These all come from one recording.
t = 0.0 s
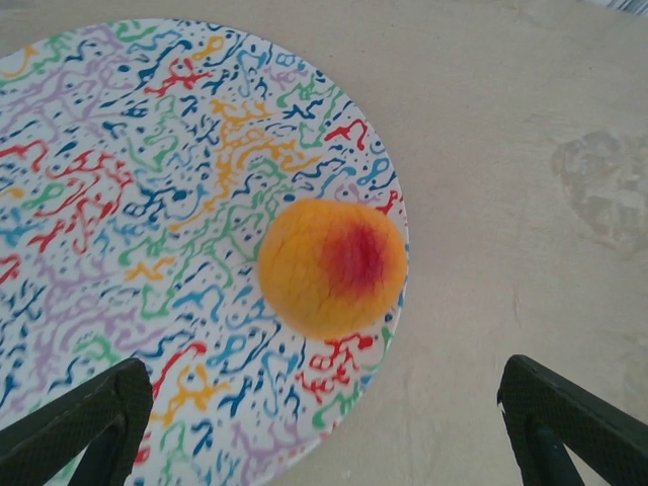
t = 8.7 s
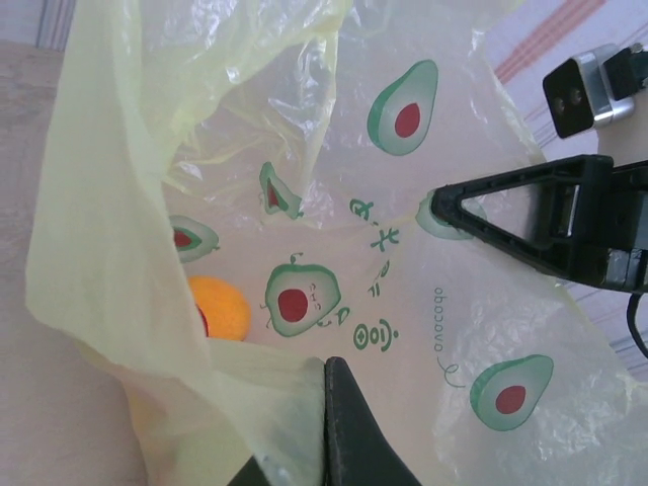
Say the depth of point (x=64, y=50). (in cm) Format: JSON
{"estimate_cm": 47.3}
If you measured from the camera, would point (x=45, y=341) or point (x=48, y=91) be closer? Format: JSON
{"estimate": "point (x=45, y=341)"}
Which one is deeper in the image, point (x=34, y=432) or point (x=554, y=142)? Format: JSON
{"estimate": "point (x=554, y=142)"}
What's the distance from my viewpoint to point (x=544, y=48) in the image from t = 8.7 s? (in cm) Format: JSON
{"estimate_cm": 53.5}
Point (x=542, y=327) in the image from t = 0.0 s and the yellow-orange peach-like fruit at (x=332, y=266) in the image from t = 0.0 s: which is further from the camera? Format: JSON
{"estimate": "point (x=542, y=327) in the image from t = 0.0 s"}
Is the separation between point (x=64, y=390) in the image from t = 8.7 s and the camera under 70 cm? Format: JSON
{"estimate": true}
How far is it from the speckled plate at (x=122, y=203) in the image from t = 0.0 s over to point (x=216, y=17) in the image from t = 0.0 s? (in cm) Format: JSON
{"estimate_cm": 13.7}
